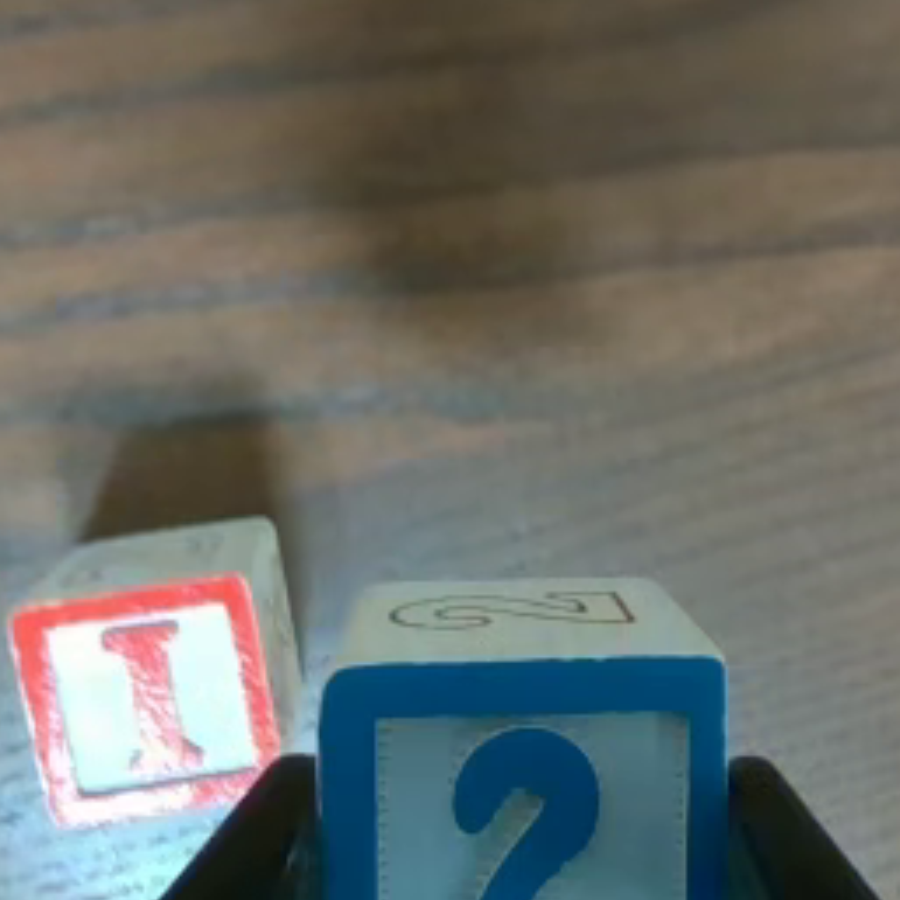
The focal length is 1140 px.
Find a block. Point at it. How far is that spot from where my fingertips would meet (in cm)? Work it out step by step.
Where the fingertips would meet: at (501, 821), depth ~ 9.5 cm
Block: at (523, 803), depth ~ 7.8 cm
Ahead = object depth - fingertip depth = 7.8 - 9.5 = -1.7 cm
Right of the fingertips ~ 0.2 cm
Down from the fingertips ~ -0.7 cm
Straight-line distance = sqrt(ahead**2 + right**2 + down**2) = sqrt((-1.7)**2 + 0.2**2 + (-0.7)**2) = 1.8 cm
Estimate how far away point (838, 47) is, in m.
0.17
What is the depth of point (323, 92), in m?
0.16
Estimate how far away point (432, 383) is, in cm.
16.9
